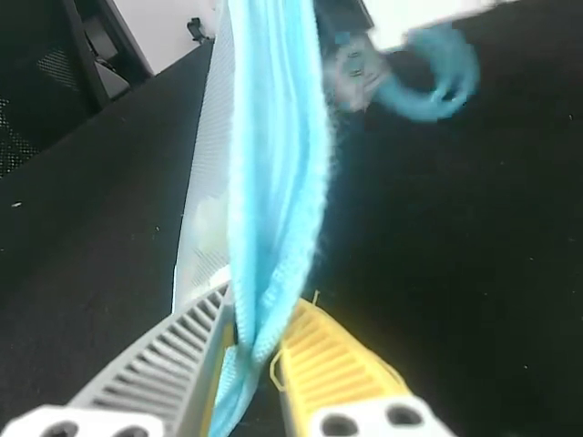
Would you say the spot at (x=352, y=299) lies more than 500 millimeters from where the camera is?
No.
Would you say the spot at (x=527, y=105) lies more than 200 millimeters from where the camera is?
Yes.
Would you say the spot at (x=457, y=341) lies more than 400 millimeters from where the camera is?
No.
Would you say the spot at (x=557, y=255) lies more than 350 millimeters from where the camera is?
No.
